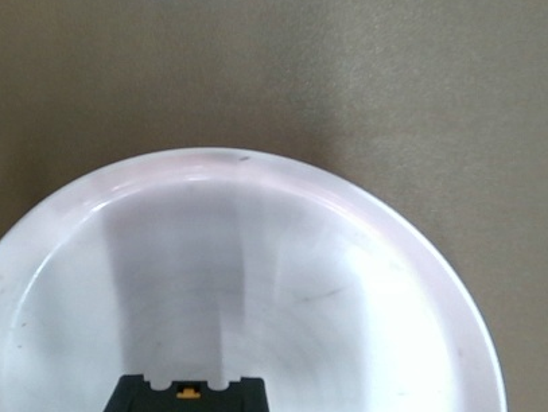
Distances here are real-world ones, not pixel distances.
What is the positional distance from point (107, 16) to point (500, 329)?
169 millimetres

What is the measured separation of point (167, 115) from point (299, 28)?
2.03 inches

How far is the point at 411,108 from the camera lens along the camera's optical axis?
0.174 m

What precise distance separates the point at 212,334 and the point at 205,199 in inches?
1.88

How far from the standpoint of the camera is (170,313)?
179mm

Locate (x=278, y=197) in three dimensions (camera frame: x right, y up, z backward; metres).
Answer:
(0.001, 0.003, -0.170)

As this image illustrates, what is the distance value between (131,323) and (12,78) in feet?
0.309

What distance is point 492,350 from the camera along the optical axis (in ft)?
0.547

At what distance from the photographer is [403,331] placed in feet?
0.585

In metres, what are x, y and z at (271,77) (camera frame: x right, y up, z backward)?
(-0.001, 0.042, -0.173)

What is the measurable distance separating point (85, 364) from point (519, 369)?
151 millimetres

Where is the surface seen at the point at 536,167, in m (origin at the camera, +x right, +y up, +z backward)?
(0.085, 0.012, -0.176)

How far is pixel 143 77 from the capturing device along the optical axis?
0.566 feet

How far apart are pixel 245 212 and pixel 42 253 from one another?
0.071m

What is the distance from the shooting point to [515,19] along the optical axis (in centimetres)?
17.1

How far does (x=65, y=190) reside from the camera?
0.161 m

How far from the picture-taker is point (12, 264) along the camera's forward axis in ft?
0.550

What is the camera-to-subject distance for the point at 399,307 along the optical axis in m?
0.177
